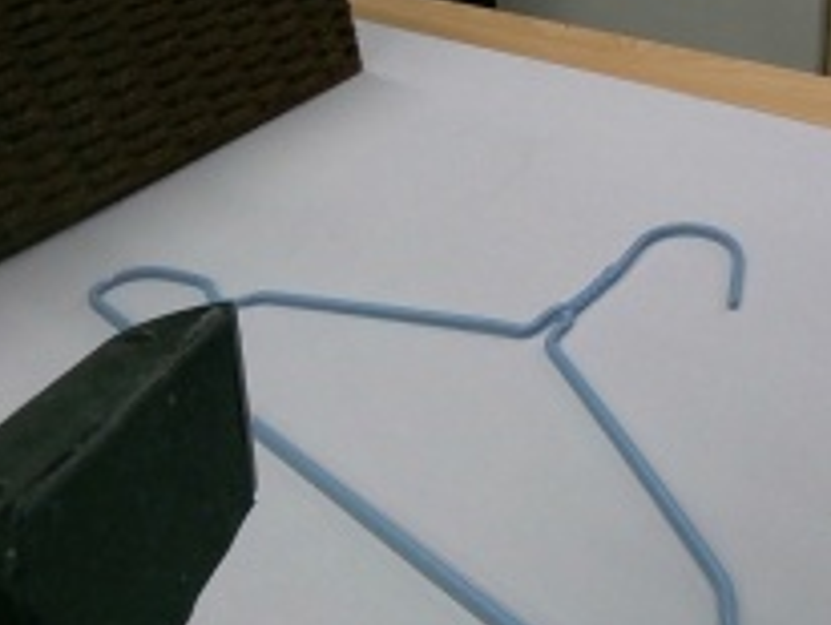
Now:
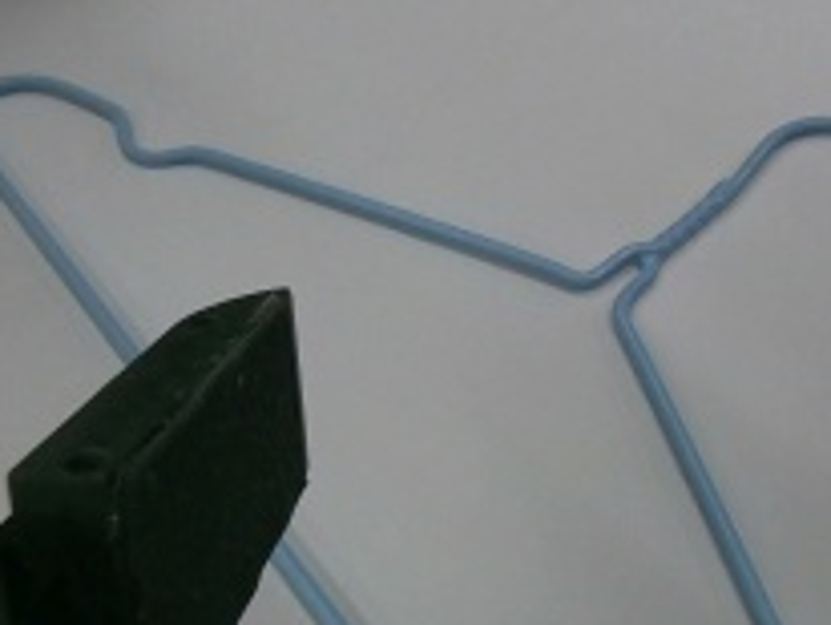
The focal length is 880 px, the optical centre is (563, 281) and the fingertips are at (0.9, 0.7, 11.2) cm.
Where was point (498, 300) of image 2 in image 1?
[469, 349]
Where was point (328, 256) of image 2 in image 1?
[353, 342]
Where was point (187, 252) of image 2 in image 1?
[261, 351]
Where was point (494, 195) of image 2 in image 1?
[460, 293]
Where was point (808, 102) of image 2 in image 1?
[662, 216]
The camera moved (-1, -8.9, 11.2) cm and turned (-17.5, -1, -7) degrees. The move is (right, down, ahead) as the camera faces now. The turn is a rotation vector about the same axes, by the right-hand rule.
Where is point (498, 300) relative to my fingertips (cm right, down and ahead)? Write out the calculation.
Match in image 1: (469, 349)
Lens distortion: small
Without the rotation = (469, 349) rotated by (17.5, 1, 7) degrees = (491, 66)
Disparity in y = 66 − 300 = -234 px
Pixels from centre = 66 − 281 = -215 px
Depth = (focal length × move down − pixels from centre × move ahead) / disparity = (880 × (-8.9) − (-215) × 11.2) / (-234) = (-7832 − (-2408)) / (-234) = -5424 / (-234) = 23.2 cm
Right of the camera = (x − centre x) × depth / focal length = (498 − 563) × 23.2 / 880 = -1.7 cm
Down from the camera = (y − centre y) × depth / focal length = (300 − 281) × 23.2 / 880 = 0.5 cm
Offset = (right, down, depth) − fingertips = (-1.7, 0.5, 23.2) − (0.9, 0.7, 11.2) = (-2.6, -0.2, 12.0) cm
Would the fingertips close on that exact spot? no
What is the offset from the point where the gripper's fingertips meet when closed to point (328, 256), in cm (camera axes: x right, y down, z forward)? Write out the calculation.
Match in image 1: (353, 342)
Lens distortion: small
Without the rotation = (353, 342) rotated by (17.5, 1, 7) degrees = (374, 44)
Disparity in y = 44 − 256 = -212 px
Pixels from centre = 44 − 281 = -237 px
Depth = (focal length × move down − pixels from centre × move ahead) / disparity = (880 × (-8.9) − (-237) × 11.2) / (-212) = (-7832 − (-2654.4)) / (-212) = -5177.6 / (-212) = 24.4 cm
Right of the camera = (x − centre x) × depth / focal length = (328 − 563) × 24.4 / 880 = -6.5 cm
Down from the camera = (y − centre y) × depth / focal length = (256 − 281) × 24.4 / 880 = -0.7 cm
Offset = (right, down, depth) − fingertips = (-6.5, -0.7, 24.4) − (0.9, 0.7, 11.2) = (-7.4, -1.4, 13.2) cm
Would the fingertips close on that exact spot? no
